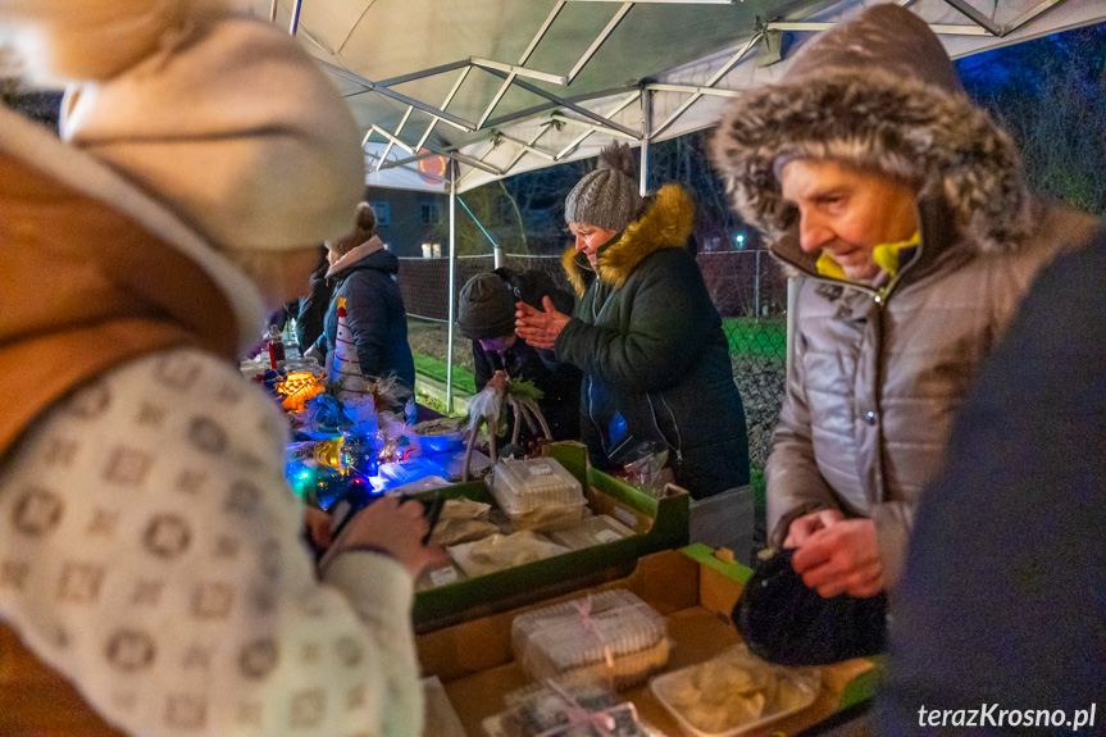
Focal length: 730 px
(1) Can you see whether the gray winter jacket at pixel (x=893, y=374) or the tent pole at pixel (x=451, y=285) is farther from the camera?
Solution: The tent pole.
(2) how far apart the point at (x=426, y=144) and the hooded person at pixel (x=645, y=335)
(in centimetres)
Solution: 264.0 centimetres.
(3) how far away is the gray winter jacket at pixel (x=893, y=374) from the tent pole at pixel (x=451, y=285)
(in centimetres)
Solution: 348.9 centimetres.
(4) Tell me the distance from the viewpoint to the hooded person at pixel (x=645, y=335). (in centimetres)
Solution: 169.1 centimetres.
(5) Compute the depth of the cardboard box at pixel (x=568, y=565) in camera coordinates. (in centimetres)
Solution: 118.5 centimetres.
